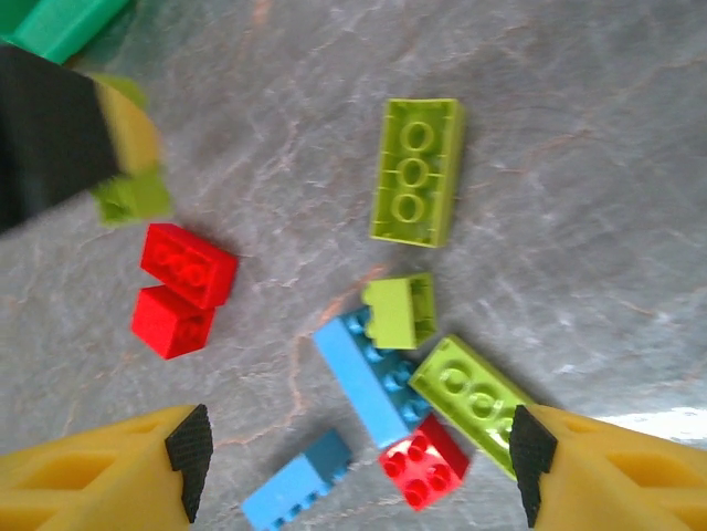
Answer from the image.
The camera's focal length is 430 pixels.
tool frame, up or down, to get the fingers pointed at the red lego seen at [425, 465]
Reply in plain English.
In gripper coordinates, pointing straight at the red lego seen at [425, 465] requires the gripper to move down.

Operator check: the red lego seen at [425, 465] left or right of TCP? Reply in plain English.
Compared with the jaws, the red lego seen at [425, 465] is off to the right.

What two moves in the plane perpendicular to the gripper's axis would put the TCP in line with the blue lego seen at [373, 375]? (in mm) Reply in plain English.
Aligning the claw with the blue lego seen at [373, 375] in the gripper frame takes 7 mm right and 63 mm down.

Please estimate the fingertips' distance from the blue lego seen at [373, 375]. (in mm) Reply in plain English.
The separation between the fingertips and the blue lego seen at [373, 375] measures 109 mm.

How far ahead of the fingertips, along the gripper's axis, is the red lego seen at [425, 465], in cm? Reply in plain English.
Depth-wise, along the approach, the red lego seen at [425, 465] lies in front of the fingers by 7.4 cm.

